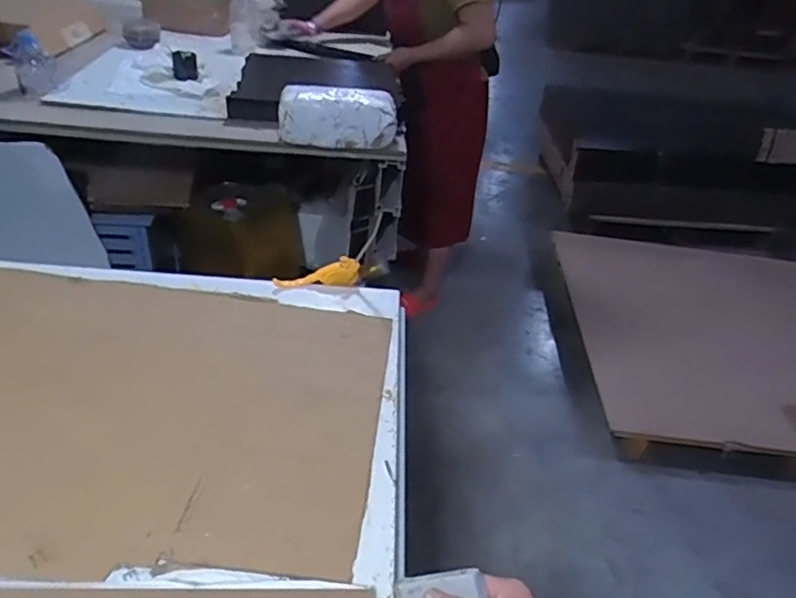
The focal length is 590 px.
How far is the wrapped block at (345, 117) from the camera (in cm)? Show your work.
Edge pixels: (277, 114), (397, 122)
Actual size parallel to the image plane ≈ 26.3 cm
Apparent size = √((397 − 277)² + (122 − 114)²) = 120 px
Depth = focal length × actual size / apparent size = 590 × 26.3 / 120 = 129.3 cm
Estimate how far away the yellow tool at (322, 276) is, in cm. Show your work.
Edge pixels: (272, 279), (360, 277)
Actual size parallel to the image plane ≈ 13.3 cm
Apparent size = √((360 − 272)² + (279 − 277)²) = 88 px
Depth = focal length × actual size / apparent size = 590 × 13.3 / 88 = 89.2 cm
